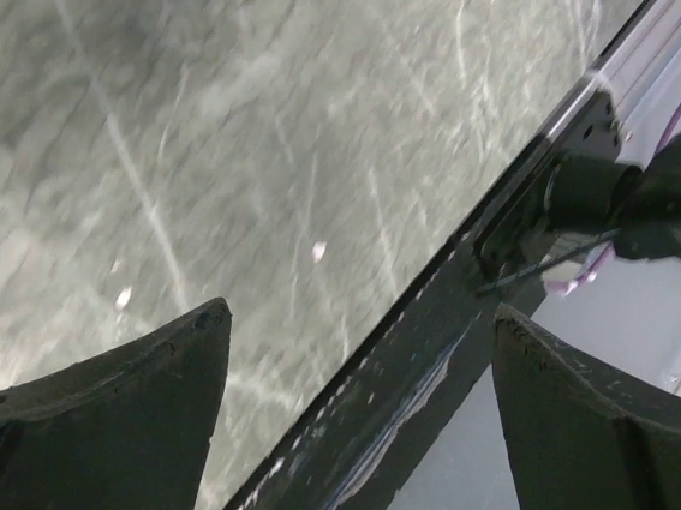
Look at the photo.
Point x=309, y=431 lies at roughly thirty-three centimetres from the camera.
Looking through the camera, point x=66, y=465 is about seven centimetres away.
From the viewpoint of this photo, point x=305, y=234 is thirty centimetres away.
